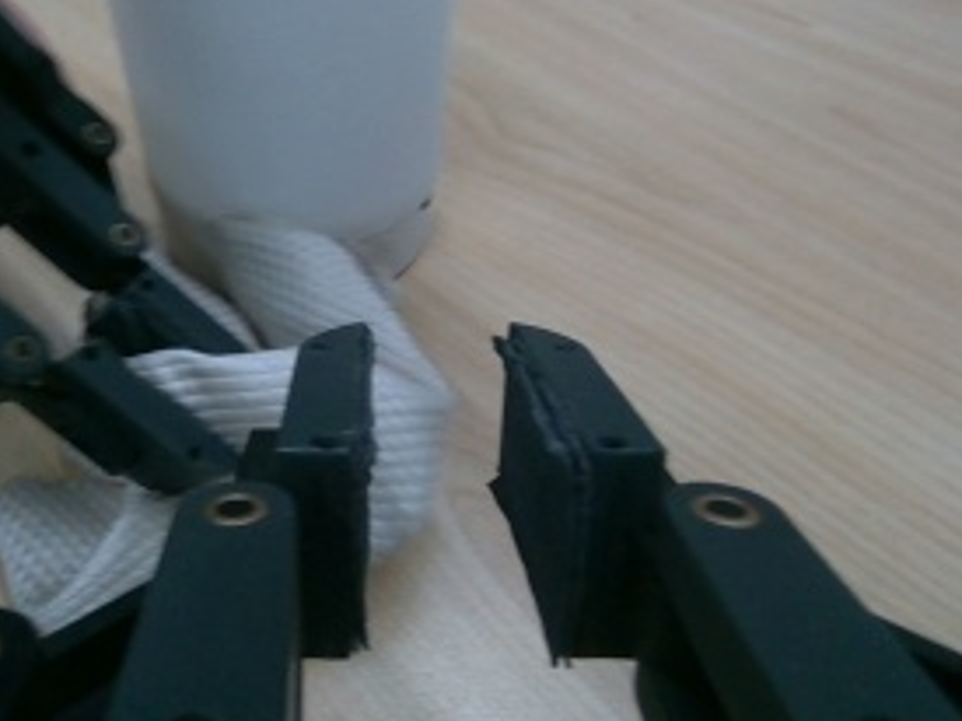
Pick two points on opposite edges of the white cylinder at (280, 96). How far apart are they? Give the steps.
True span ≈ 7.3 cm
Edges: (134, 96), (442, 96)
Span in the image = 442 - 134 = 308 px
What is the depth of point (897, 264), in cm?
23.1
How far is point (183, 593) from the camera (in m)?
0.057
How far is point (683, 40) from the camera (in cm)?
31.4
